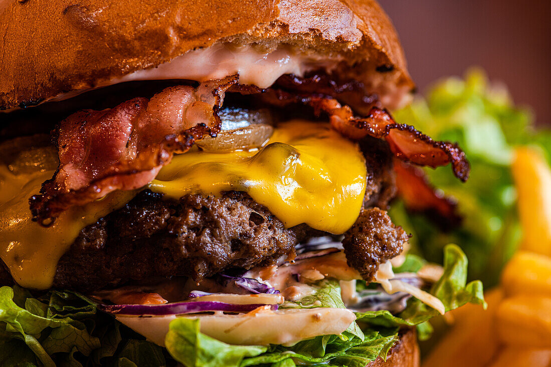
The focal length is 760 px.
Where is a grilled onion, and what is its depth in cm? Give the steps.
Pixel: (240, 131)
Edge pixels: (199, 146), (271, 119)
Size in the image = √((271 - 199)² + (146 - 119)²) = 77 px
Actual size ≈ 1.9 cm
Depth = focal length · actual size / size in the image = 760 · 1.9 / 77 = 18.8 cm
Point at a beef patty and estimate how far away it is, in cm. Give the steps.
Pixel: (204, 234)
Edge pixels: (0, 273), (394, 193)
Size in the image = √((394 - 0)² + (273 - 193)²) = 402 px
Actual size ≈ 9.2 cm
Depth = focal length · actual size / size in the image = 760 · 9.2 / 402 = 17.4 cm
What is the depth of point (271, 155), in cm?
17.9
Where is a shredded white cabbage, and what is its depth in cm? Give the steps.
Pixel: (405, 288)
Edge pixels: (376, 272), (445, 310)
Size in the image = √((445 - 376)² + (310 - 272)²) = 79 px
Actual size ≈ 2.1 cm
Depth = focal length · actual size / size in the image = 760 · 2.1 / 79 = 20.2 cm
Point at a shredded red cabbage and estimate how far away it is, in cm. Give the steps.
Pixel: (177, 307)
Edge pixels: (98, 307), (276, 306)
Size in the image = √((276 - 98)² + (307 - 306)²) = 178 px
Actual size ≈ 4.0 cm
Depth = focal length · actual size / size in the image = 760 · 4.0 / 178 = 17.1 cm
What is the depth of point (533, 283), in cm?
22.8
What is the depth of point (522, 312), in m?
0.222
